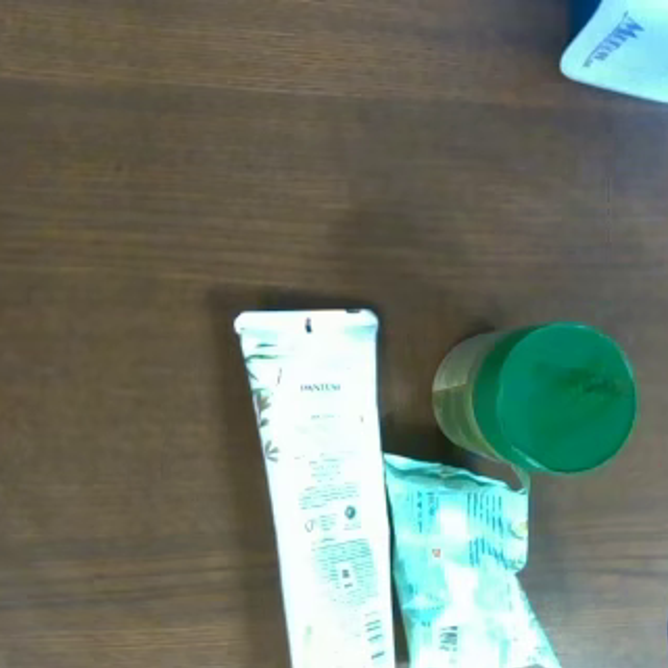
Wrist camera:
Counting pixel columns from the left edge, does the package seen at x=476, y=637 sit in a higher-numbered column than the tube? yes
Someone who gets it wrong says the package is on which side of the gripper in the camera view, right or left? left
